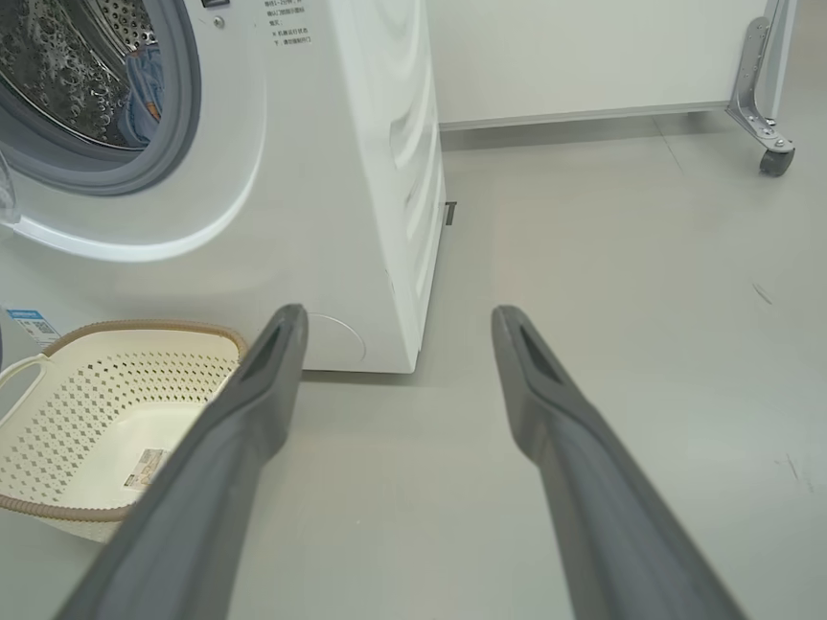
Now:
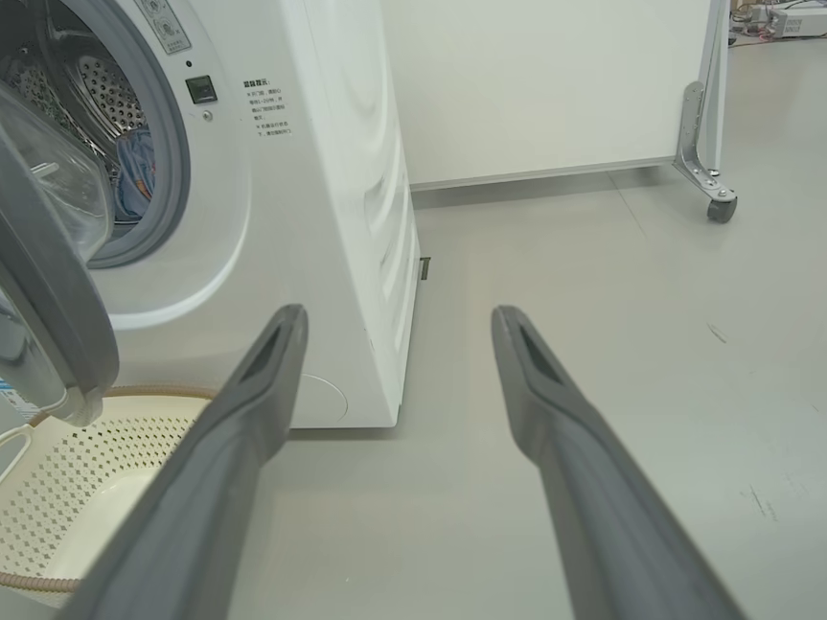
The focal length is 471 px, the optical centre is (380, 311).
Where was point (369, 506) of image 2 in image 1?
[382, 452]
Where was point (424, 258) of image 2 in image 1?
[449, 202]
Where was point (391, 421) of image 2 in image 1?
[410, 367]
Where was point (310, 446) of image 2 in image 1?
[327, 388]
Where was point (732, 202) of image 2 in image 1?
[789, 154]
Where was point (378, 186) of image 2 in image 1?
[405, 117]
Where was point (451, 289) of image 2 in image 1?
[477, 236]
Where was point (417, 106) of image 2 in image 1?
[451, 35]
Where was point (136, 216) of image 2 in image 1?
[145, 141]
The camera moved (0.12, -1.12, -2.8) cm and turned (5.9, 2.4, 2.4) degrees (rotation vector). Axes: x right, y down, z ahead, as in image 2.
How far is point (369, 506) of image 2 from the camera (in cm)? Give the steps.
Same point in image 1: (382, 452)
Lens distortion: small
Corrected for the turn = (382, 452) rotated by (-5.9, -2.4, -2.4) degrees = (369, 507)
Parallax in y = 507 - 506 = 1 px, too small to triangulate
Estimated depth ≈ 57.5 cm
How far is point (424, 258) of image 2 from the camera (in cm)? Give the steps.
Same point in image 1: (449, 202)
Lens distortion: small
Corrected for the turn = (449, 202) rotated by (-5.9, -2.4, -2.4) degrees = (424, 250)
Parallax in y = 250 - 258 = -8 px, too small to triangulate
Estimated depth ≈ 99.9 cm
